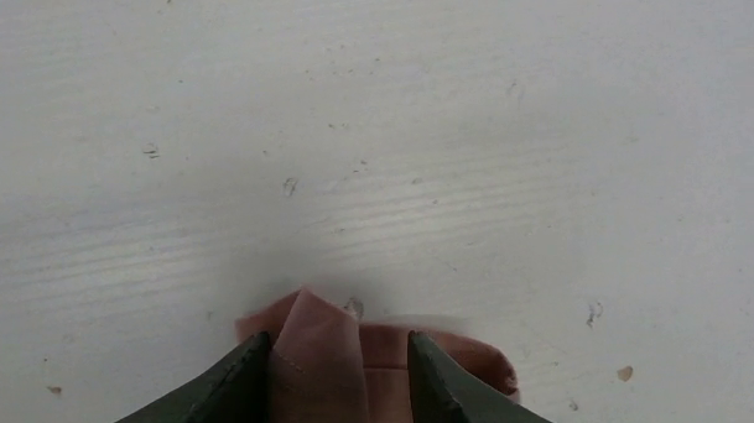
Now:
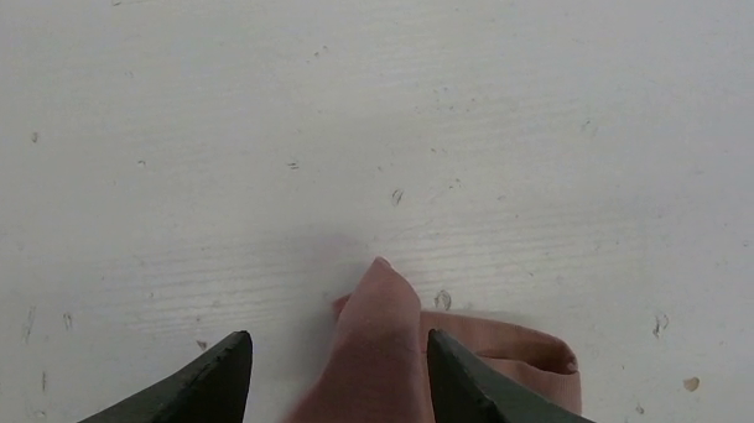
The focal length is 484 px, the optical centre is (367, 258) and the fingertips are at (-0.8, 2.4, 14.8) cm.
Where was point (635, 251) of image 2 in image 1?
[568, 235]
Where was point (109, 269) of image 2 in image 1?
out of view
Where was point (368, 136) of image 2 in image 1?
[247, 111]
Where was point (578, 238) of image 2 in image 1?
[506, 223]
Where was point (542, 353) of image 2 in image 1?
[477, 363]
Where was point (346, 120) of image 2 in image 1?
[217, 91]
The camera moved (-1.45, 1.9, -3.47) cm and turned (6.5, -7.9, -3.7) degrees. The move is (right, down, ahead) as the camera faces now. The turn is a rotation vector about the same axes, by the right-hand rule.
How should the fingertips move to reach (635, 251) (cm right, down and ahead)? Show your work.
Match in image 1: (568, 235)
Lens distortion: small
With the camera's turn undone = (568, 235) rotated by (-6.5, 7.9, 3.7) degrees = (652, 307)
Disparity in y = 307 - 251 = 56 px
Pixels from centre = 307 - 258 = 49 px
Depth = (focal length · move down - pixels from centre · move ahead) / disparity = (484 · 1.9 - 49 · (-3.47)) / 56 = (919.6 - (-170.03)) / 56 = 1089.63 / 56 = 19.5 cm
Right of the camera = (x - centre x) · depth / focal length = (635 - 367) · 19.5 / 484 = 10.8 cm
Down from the camera = (y - centre y) · depth / focal length = (251 - 258) · 19.5 / 484 = -0.3 cm
Offset = (right, down, depth) - fingertips = (10.8, -0.3, 19.5) - (-0.8, 2.4, 14.8) = (11.6, -2.7, 4.7) cm
If I closed now, would that point be between the fingertips? no
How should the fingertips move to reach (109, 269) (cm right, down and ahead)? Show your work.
Match in image 1: out of view, so can't triangulate
Depth ≈ 19.4 cm
Right of the camera = (x - centre x) · depth / focal length = (109 - 367) · 19.4 / 484 = -10.3 cm
Down from the camera = (y - centre y) · depth / focal length = (269 - 258) · 19.4 / 484 = 0.4 cm
Offset = (right, down, depth) - fingertips = (-10.3, 0.4, 19.4) - (-0.8, 2.4, 14.8) = (-9.5, -2.0, 4.6) cm
If I closed now, would that point be between the fingertips? no
